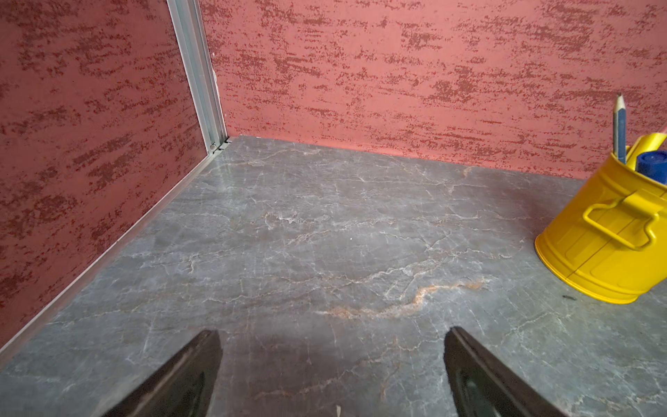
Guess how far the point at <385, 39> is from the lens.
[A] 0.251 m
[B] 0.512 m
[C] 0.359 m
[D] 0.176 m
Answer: C
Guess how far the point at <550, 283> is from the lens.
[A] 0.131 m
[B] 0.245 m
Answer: B
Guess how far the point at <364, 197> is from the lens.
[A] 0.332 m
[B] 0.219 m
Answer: A
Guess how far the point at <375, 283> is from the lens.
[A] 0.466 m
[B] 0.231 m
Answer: B
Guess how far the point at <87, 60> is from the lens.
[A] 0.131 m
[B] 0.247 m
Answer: B
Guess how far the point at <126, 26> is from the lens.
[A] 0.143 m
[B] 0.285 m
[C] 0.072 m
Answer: B
